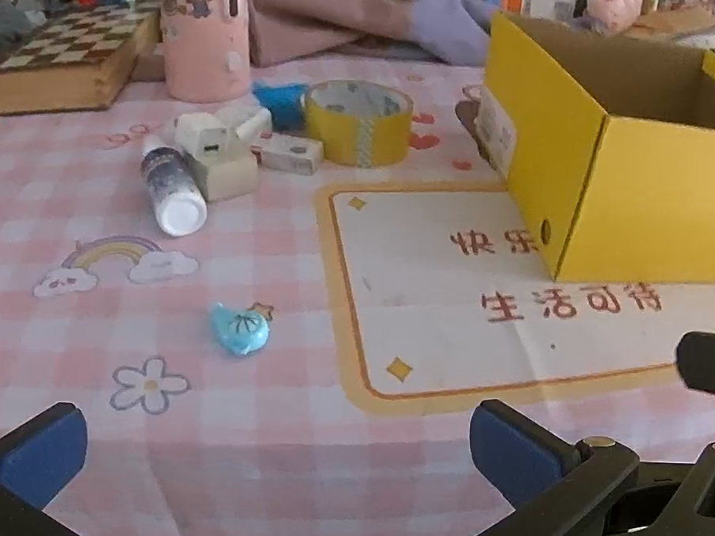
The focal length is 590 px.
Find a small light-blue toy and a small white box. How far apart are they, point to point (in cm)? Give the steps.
Small light-blue toy: at (241, 328), depth ~ 30.5 cm
Small white box: at (292, 153), depth ~ 44.6 cm
Offset in the image plane ~ 12.1 cm
Depth offset = 44.6 - 30.5 = 14.1 cm
Distance = sqrt(offset in the image plane**2 + depth offset**2) = sqrt(12.1**2 + 14.1**2) = 18.6 cm
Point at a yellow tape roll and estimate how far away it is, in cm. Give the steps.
Location: (358, 122)
Edge pixels: (305, 121), (410, 126)
Size in the image = sqrt((410 - 305)**2 + (126 - 121)**2) = 105 px
Real size ~ 8.4 cm
Depth = focal length * real size / size in the image = 590 * 8.4 / 105 = 47.2 cm
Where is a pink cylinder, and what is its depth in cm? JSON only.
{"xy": [204, 19], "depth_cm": 50.6}
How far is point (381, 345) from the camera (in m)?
0.311
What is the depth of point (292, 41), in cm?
64.4
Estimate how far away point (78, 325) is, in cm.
32.1
